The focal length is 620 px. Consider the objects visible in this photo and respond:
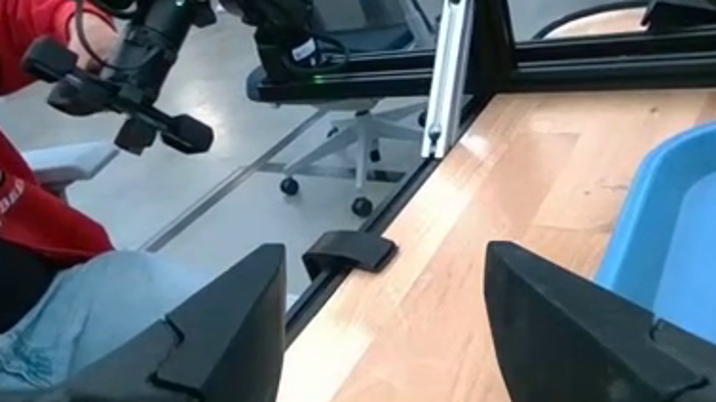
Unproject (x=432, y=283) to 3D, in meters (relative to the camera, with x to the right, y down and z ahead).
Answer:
(0.042, 0.047, 0.358)

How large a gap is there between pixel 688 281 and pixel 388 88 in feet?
1.170

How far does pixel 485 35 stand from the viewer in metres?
0.515

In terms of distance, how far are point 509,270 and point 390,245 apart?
29.2cm

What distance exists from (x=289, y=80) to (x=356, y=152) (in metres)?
1.739

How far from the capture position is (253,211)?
2280 mm

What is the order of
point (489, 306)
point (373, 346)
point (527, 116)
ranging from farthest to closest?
point (527, 116) → point (373, 346) → point (489, 306)

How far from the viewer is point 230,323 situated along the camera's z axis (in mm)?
74

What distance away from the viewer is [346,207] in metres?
2.110

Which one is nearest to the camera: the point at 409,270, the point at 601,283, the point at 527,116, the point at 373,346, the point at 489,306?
the point at 489,306

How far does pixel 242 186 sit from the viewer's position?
2.479m

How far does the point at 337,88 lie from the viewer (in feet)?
2.099

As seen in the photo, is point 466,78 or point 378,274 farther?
point 466,78

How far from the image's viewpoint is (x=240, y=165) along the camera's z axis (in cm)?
265.1

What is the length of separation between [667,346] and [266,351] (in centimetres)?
5.0

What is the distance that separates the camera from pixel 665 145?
0.363 metres

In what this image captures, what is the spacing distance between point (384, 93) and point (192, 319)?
55.0cm

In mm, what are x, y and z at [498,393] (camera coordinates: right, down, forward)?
(62, 85, 283)

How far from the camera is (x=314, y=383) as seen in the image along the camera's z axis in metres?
0.318

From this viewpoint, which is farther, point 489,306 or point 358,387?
point 358,387

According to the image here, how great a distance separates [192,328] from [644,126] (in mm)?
426

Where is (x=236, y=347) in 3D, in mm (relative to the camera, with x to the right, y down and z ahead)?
(-14, 17, 71)

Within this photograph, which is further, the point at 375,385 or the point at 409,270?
the point at 409,270
